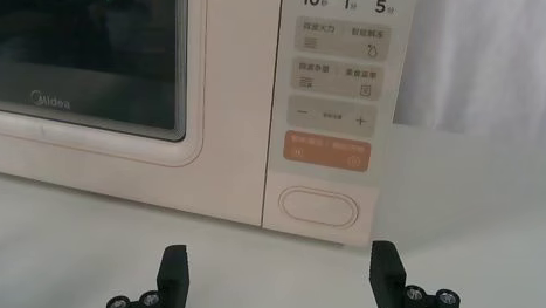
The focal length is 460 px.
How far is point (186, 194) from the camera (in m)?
0.360
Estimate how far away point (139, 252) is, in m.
0.338
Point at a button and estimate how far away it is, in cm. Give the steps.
Position in the image: (319, 207)
Endpoints: (278, 200), (358, 213)
Size in the image = √((358 − 278)² + (213 − 200)²) = 81 px
Physical size ≈ 5.8 cm
Depth = focal length × physical size ÷ size in the image = 460 × 5.8 ÷ 81 = 32.9 cm
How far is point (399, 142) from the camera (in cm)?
54.0
